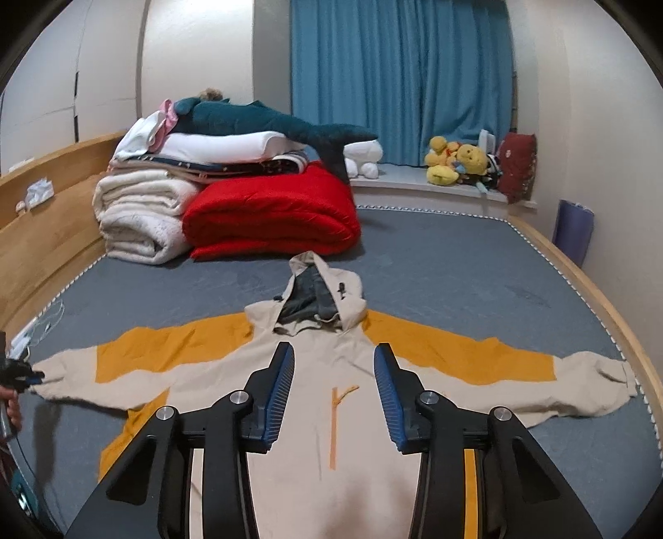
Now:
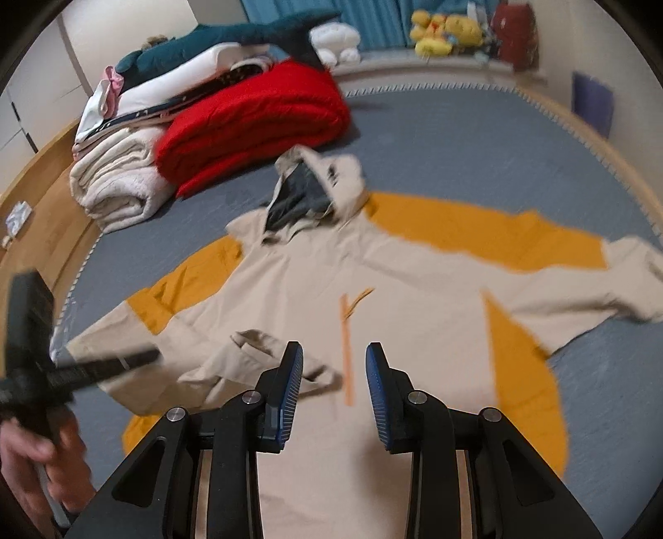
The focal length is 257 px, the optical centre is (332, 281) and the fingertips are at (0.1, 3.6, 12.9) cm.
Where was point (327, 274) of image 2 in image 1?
[322, 369]
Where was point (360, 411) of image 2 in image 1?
[340, 475]
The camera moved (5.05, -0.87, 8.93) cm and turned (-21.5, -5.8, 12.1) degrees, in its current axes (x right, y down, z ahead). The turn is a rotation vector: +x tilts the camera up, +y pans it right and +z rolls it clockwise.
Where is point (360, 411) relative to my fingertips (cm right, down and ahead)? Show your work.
In image 1: (340, 475)
Lens distortion: too large to triangulate
Depth by eye ≈ 24.2 cm
Right of the camera ≈ 2.9 cm
Down from the camera ≈ 13.6 cm
From the fingertips = (right, down, depth) − fingertips = (2.9, 13.6, 24.2) − (0.1, 3.6, 12.9) = (2.8, 10.0, 11.3) cm
Between the fingers? no
